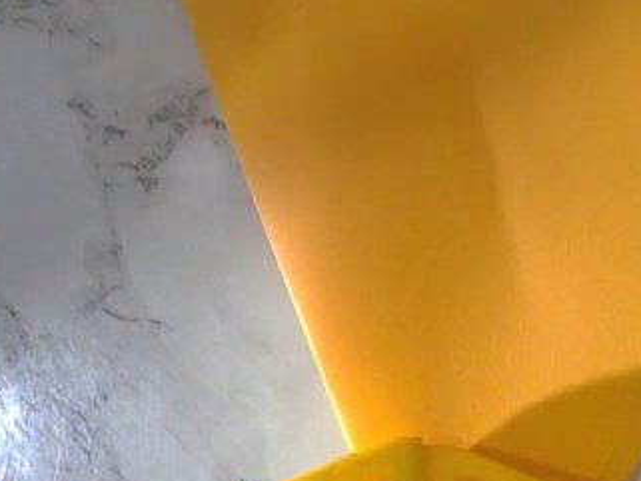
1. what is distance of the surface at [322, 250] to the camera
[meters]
0.097 m
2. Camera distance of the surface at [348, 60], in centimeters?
9.0 cm
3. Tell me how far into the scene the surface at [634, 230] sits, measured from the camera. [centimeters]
7.4 cm
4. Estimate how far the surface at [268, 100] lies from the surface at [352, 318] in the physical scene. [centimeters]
2.9 cm
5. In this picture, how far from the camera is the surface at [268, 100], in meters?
0.098 m
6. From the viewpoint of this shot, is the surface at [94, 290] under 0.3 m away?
yes
